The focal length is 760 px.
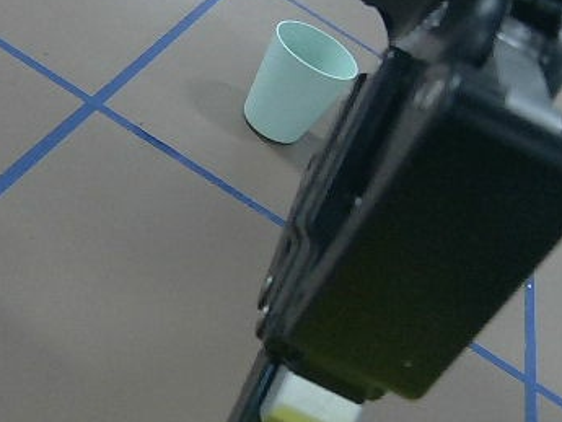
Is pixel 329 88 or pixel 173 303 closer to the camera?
pixel 173 303

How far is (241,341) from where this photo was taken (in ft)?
1.566

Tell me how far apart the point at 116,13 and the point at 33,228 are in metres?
0.301

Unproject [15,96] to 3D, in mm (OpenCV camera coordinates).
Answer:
(-192, -83, 532)

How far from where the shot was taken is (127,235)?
0.491 meters

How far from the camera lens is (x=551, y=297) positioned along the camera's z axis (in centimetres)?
71.4

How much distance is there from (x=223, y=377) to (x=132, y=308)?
6.8 cm

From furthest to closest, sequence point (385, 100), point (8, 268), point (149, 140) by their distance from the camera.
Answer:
point (149, 140) > point (8, 268) > point (385, 100)

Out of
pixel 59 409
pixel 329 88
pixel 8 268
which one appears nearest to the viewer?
pixel 59 409

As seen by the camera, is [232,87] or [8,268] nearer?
[8,268]

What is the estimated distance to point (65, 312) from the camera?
42.2 cm

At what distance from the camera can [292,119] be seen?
645 mm

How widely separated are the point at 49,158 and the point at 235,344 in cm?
17.9

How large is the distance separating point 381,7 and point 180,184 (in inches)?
14.90

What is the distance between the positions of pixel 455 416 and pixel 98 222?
27.6cm

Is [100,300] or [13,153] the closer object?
[100,300]

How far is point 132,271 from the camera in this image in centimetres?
47.1

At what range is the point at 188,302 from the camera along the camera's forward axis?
0.477m

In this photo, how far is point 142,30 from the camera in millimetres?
686

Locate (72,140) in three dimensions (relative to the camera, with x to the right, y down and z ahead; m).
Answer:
(-0.149, -0.050, 0.529)

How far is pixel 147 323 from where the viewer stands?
44.7 cm

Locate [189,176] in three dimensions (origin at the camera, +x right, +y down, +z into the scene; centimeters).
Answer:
(-6.9, -2.6, 56.9)

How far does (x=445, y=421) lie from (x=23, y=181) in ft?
1.060
